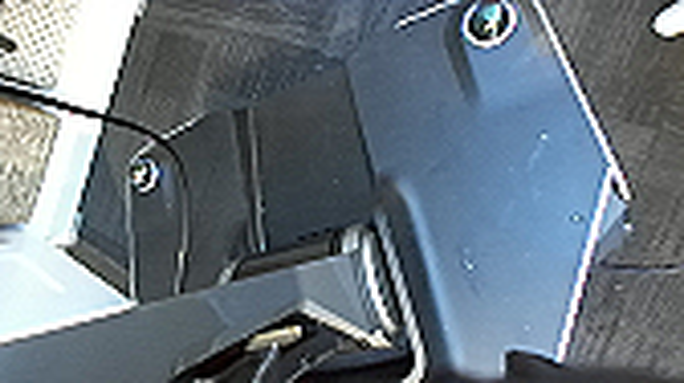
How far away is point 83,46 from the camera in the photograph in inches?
21.22

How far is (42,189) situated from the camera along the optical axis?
0.504 meters

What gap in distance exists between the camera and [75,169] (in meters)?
0.519
